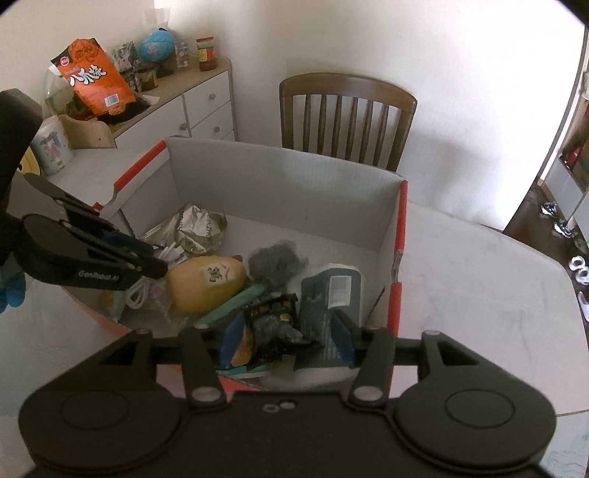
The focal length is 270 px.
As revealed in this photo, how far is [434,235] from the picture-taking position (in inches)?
13.24

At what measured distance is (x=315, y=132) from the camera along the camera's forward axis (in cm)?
91.3

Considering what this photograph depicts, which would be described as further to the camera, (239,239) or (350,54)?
(350,54)

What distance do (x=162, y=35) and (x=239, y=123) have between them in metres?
0.52

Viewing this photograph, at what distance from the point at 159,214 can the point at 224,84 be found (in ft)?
2.63

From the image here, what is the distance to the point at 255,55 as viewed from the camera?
0.81 metres

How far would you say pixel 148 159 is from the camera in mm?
269

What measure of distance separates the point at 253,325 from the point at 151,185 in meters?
0.21

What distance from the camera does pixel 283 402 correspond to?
55 millimetres

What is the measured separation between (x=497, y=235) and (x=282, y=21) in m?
0.90

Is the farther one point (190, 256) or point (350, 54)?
point (350, 54)

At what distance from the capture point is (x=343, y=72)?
775 millimetres

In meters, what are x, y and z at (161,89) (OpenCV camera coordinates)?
(-0.403, -0.520, 0.698)

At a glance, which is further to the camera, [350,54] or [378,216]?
[350,54]

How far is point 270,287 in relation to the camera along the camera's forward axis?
9.63 inches

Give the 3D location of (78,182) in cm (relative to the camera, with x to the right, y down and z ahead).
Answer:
(-42.8, -14.3, 42.8)

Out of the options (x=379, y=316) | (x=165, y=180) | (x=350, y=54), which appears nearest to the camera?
(x=379, y=316)

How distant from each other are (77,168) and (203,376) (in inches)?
25.34

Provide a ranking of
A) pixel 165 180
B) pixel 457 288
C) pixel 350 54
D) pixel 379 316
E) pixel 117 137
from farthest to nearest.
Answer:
pixel 350 54 > pixel 117 137 > pixel 165 180 > pixel 457 288 > pixel 379 316

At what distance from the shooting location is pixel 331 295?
219mm

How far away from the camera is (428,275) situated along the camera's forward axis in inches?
11.62

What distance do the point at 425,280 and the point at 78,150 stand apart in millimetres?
797

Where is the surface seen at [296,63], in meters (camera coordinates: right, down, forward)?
(0.032, -0.658, 0.797)
